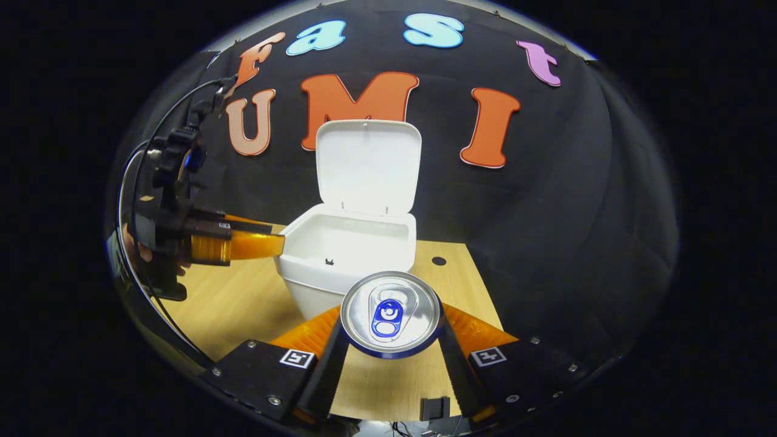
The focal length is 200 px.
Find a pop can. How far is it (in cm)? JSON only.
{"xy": [392, 316], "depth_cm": 11.2}
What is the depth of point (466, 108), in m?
0.442
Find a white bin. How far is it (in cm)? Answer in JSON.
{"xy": [352, 237], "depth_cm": 41.0}
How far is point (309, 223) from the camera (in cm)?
34.4
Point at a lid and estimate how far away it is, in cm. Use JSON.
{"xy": [368, 149], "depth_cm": 31.9}
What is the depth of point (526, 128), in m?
0.433
